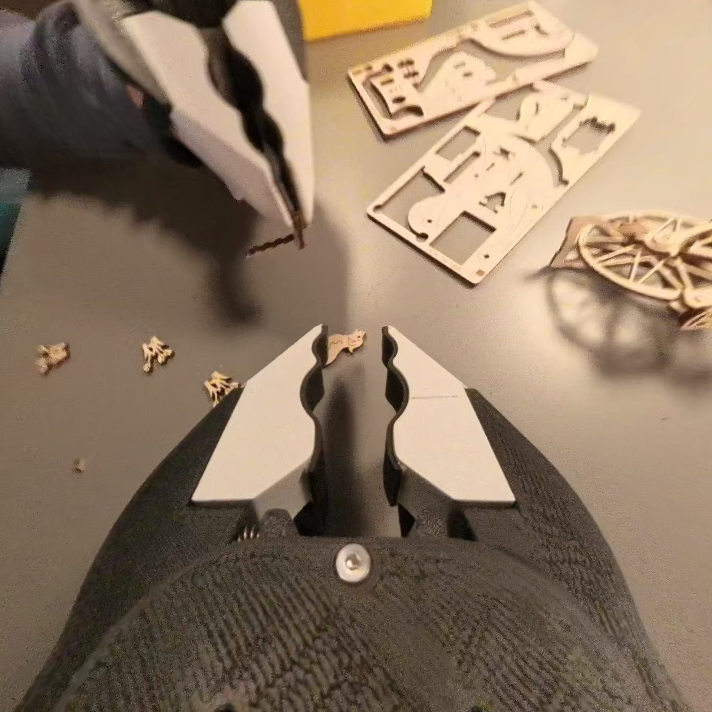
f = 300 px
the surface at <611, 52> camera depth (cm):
22
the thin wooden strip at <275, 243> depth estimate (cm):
16
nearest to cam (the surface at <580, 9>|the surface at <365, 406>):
surface at <365, 406>
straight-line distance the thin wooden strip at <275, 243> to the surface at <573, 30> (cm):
30
